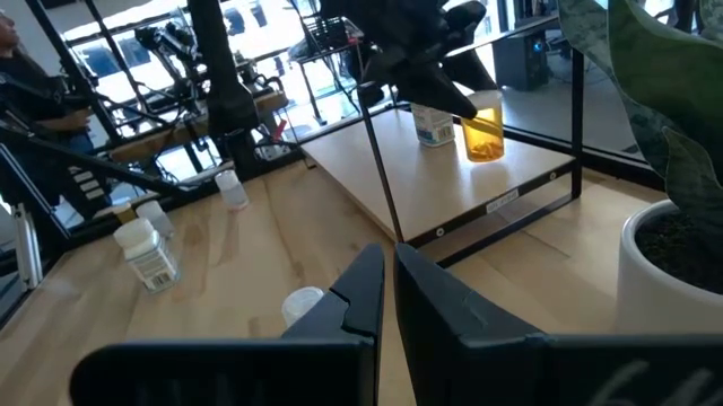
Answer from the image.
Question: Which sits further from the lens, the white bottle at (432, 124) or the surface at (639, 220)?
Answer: The white bottle at (432, 124)

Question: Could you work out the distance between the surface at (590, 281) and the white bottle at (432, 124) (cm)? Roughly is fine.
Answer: 24 centimetres

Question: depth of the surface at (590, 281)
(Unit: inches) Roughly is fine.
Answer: 11 inches

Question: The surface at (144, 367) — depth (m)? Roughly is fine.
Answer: 0.03 metres

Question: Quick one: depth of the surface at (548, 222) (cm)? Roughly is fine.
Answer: 34 centimetres

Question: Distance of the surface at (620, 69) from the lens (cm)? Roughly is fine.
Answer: 14 centimetres

